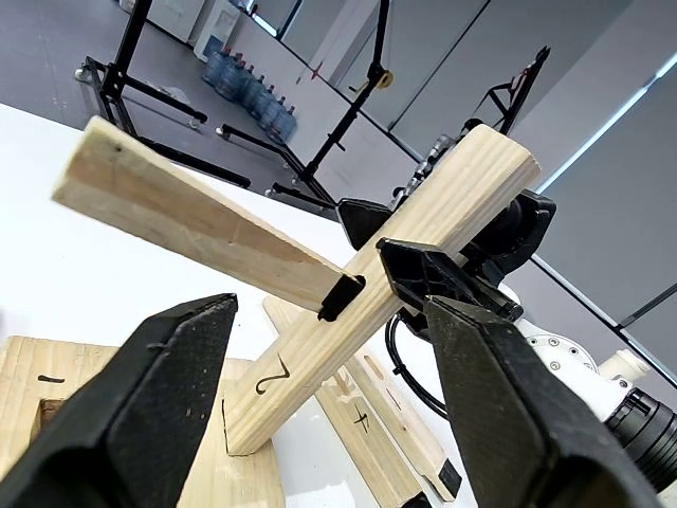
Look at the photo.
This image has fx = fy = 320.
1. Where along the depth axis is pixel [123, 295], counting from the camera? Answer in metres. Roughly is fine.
0.24 metres
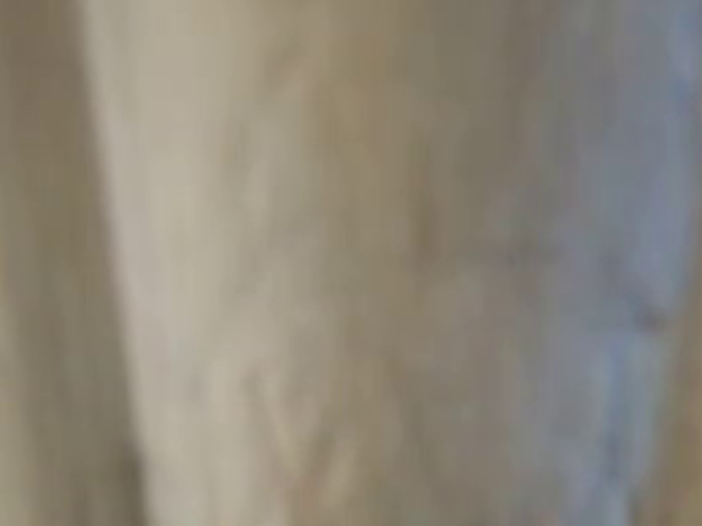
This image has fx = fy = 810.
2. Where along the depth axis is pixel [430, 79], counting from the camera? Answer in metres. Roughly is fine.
0.05 metres
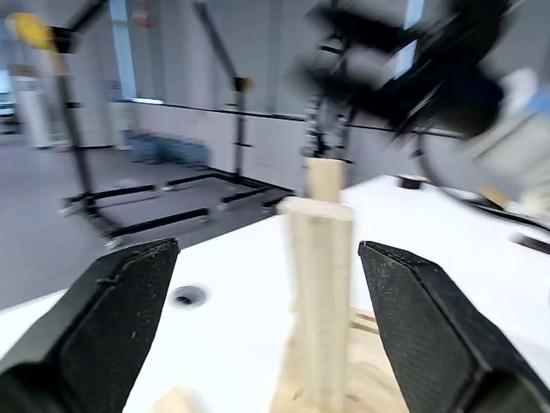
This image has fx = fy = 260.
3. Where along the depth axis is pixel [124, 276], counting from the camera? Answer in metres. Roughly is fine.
0.07 metres
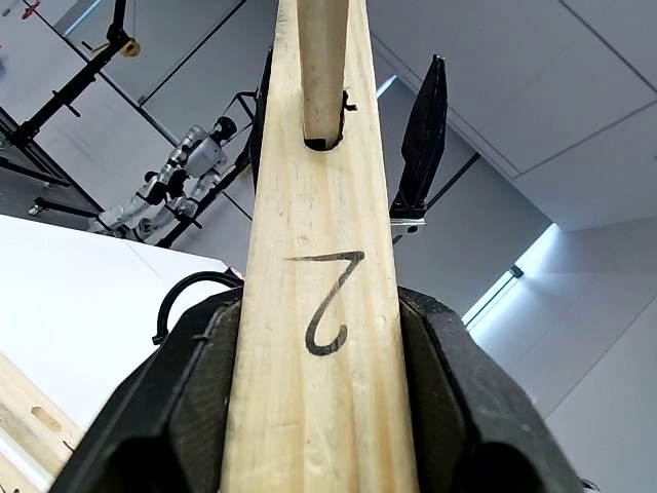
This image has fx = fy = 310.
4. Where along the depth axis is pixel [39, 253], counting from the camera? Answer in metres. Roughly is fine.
0.49 metres
